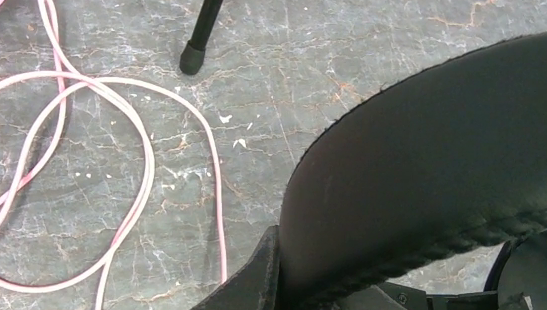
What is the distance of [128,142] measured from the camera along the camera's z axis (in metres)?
0.344

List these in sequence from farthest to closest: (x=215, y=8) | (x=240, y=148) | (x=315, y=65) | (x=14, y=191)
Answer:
(x=315, y=65) > (x=240, y=148) > (x=215, y=8) > (x=14, y=191)

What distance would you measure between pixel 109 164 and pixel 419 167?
30.3 cm

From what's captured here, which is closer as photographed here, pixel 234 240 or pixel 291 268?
pixel 291 268

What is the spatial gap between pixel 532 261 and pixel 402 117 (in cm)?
13.4

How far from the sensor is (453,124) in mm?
68

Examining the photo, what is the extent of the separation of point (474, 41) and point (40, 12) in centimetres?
47.8

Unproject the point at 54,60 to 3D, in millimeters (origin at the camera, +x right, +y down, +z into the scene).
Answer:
(-164, -70, 340)

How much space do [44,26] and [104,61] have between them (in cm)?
4.7

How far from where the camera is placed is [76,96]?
1.114 ft

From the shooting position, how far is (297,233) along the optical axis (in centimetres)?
8.8

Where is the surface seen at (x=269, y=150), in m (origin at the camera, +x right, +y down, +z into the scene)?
(-0.003, -0.004, 0.389)

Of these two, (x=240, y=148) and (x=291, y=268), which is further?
(x=240, y=148)

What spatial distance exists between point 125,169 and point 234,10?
181 millimetres

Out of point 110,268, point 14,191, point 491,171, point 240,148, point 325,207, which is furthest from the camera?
point 240,148

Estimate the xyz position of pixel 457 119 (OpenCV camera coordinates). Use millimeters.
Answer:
(30, -6, 68)

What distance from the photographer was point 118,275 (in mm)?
315

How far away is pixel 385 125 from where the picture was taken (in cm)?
7.8

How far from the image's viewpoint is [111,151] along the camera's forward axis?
0.338m

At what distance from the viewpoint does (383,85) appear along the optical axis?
46.3cm

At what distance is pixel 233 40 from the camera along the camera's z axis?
0.405 m

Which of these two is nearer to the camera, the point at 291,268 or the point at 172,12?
the point at 291,268
